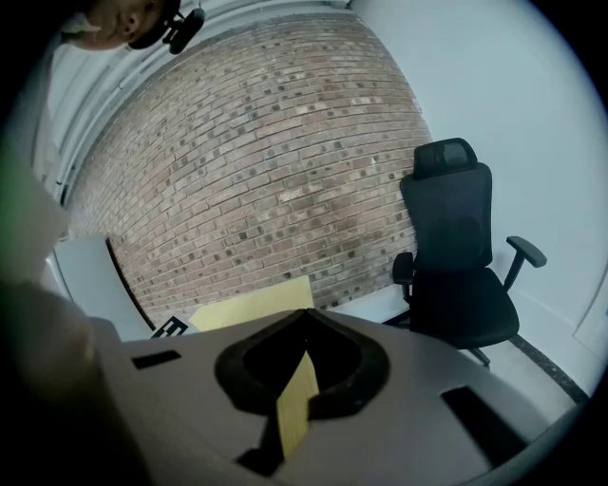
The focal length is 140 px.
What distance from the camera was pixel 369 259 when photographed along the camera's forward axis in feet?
2.658

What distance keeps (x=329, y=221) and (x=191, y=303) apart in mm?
1095

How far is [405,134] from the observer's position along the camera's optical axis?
0.646 metres

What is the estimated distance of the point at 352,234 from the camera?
0.769m

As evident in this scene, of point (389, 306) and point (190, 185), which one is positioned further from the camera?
point (389, 306)

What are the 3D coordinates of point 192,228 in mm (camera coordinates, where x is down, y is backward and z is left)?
(-56, -703, 651)

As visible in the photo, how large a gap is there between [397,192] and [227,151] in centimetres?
96.3

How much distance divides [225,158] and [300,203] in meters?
0.463

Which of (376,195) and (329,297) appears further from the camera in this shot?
(329,297)

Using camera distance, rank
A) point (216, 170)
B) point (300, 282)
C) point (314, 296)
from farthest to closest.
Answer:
1. point (314, 296)
2. point (216, 170)
3. point (300, 282)

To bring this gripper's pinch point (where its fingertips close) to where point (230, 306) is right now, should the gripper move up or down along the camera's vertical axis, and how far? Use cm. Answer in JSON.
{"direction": "down", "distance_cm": 24.5}

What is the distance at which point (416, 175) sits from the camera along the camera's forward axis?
0.631 meters

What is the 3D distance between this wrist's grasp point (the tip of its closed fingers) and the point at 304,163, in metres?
0.706

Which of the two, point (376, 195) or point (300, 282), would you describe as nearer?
point (300, 282)

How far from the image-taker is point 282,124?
613 millimetres

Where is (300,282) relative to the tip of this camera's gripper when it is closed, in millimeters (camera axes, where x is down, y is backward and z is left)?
(127, -458, 11)

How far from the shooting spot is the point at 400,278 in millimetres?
472

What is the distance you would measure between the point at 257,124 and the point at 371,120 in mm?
622

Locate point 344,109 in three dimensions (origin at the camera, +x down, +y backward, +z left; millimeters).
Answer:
(-695, -605, -212)

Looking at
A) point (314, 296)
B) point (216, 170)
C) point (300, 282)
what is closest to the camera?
point (300, 282)

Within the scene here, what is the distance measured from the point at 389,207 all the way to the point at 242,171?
82.7cm

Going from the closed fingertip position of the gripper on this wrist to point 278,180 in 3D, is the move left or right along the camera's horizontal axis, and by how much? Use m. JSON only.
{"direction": "left", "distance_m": 0.124}

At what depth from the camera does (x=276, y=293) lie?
539 millimetres

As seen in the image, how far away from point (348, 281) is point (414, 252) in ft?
1.640

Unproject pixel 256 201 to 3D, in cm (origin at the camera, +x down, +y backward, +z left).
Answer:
(-18.6, -69.9, 24.5)

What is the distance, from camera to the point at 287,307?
1.430 feet

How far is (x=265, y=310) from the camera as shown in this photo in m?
0.452
